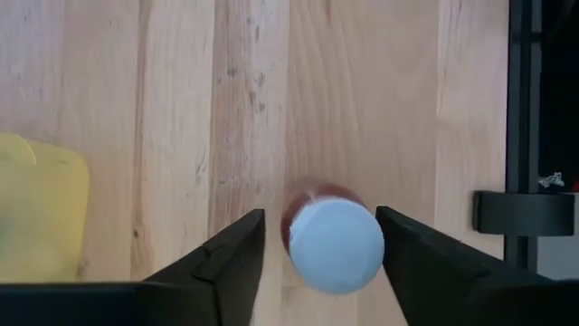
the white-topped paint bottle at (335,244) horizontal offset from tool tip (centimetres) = right by 0.3
